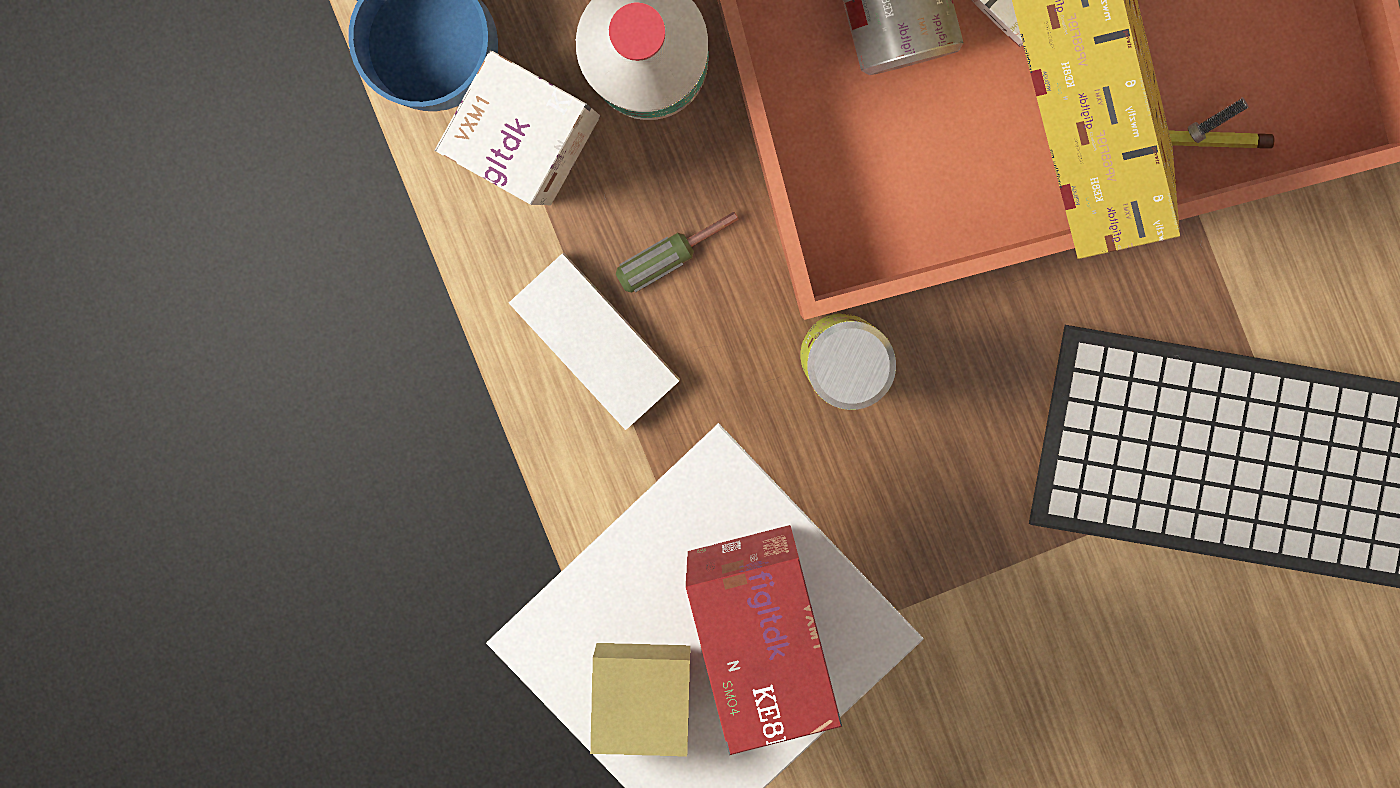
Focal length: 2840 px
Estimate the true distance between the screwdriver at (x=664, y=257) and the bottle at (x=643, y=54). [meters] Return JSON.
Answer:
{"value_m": 0.30}
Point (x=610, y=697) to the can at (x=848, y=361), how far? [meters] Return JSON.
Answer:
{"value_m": 0.25}
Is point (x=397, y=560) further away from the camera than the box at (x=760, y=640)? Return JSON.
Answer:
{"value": true}
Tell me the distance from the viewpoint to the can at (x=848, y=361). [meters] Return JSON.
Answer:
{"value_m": 1.69}
